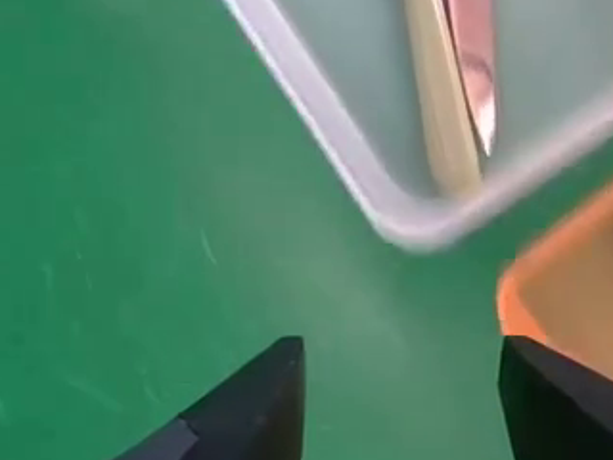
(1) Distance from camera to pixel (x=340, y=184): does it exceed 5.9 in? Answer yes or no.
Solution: Yes.
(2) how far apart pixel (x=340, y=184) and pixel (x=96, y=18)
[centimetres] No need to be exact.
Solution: About 13 cm.
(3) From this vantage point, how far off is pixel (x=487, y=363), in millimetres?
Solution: About 264 mm.
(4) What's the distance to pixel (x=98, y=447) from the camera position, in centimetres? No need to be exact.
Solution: About 31 cm.
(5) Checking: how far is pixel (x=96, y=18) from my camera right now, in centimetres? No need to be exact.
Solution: About 29 cm.
